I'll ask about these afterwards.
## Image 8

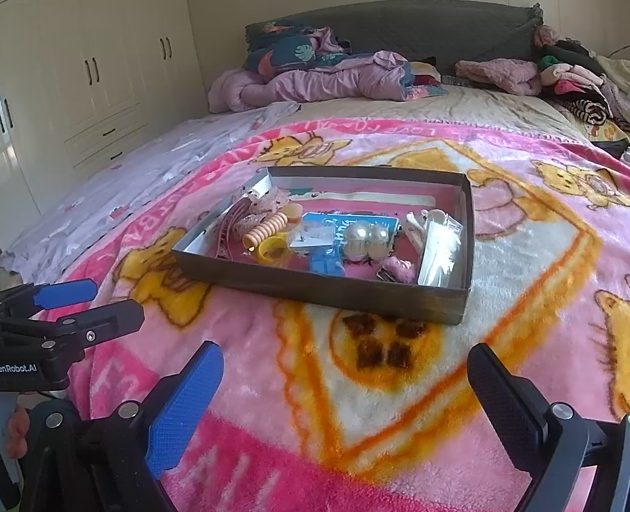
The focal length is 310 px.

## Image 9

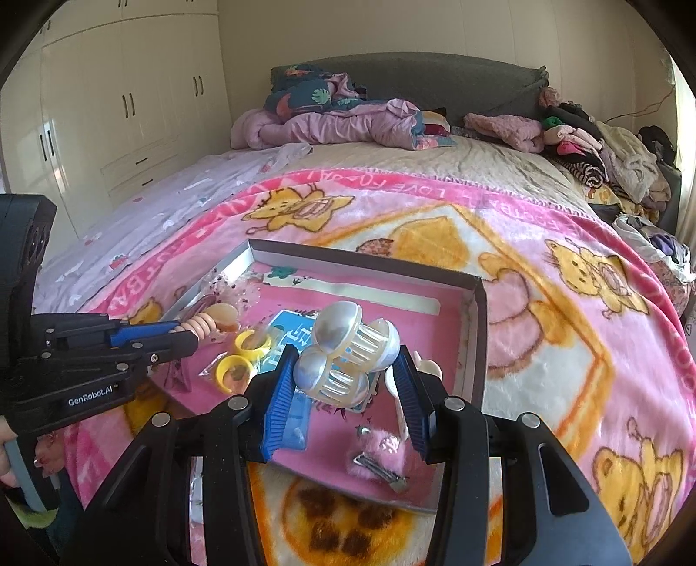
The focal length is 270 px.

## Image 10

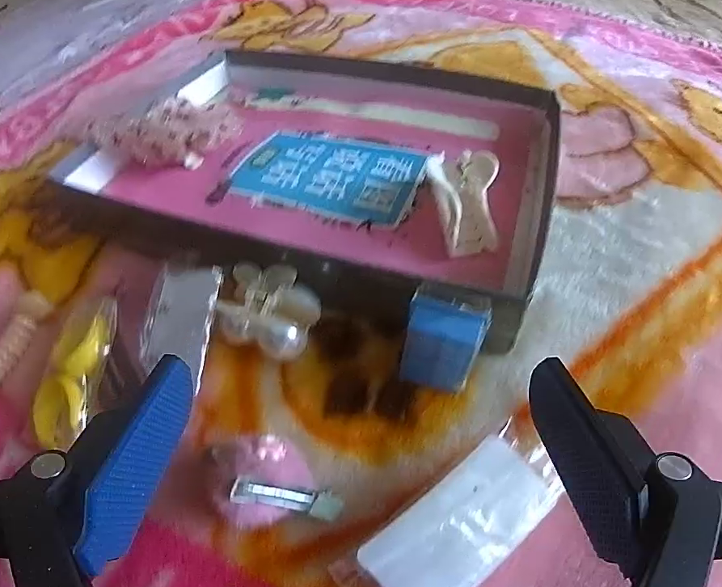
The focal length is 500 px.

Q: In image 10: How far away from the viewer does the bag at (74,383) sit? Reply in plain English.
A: Relative to the camera, the bag at (74,383) sits at a depth of 0.197 m.
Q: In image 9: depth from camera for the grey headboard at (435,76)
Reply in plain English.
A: The grey headboard at (435,76) has a depth from the camera of 1.315 m.
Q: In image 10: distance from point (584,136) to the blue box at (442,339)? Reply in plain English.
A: The direct distance between point (584,136) and the blue box at (442,339) works out to 0.273 m.
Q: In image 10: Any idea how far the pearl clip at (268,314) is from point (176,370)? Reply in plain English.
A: distance from the pearl clip at (268,314) to point (176,370) is roughly 0.107 m
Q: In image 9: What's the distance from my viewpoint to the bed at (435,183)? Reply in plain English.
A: The distance from the camera to the bed at (435,183) comes out to 0.588 m.
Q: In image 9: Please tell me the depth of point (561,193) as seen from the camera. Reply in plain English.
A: Measured from the camera, point (561,193) is 0.605 m away.
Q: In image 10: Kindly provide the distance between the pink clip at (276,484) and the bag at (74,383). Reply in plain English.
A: The actual distance between the pink clip at (276,484) and the bag at (74,383) is close to 0.106 m.
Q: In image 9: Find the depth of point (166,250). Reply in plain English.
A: The camera sees point (166,250) at a depth of 0.432 m.
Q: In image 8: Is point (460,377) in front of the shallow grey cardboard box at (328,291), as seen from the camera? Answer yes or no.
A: Yes
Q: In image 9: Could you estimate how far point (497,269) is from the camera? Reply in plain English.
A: Point (497,269) appears at a camera distance of 0.325 m.
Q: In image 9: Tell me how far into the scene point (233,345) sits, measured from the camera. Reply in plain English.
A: The camera is separated from point (233,345) by 0.235 m.
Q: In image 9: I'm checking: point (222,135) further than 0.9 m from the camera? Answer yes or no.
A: Yes
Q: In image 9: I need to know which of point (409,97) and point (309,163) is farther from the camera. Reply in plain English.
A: Of point (409,97) and point (309,163), the more remote from the camera is point (409,97).
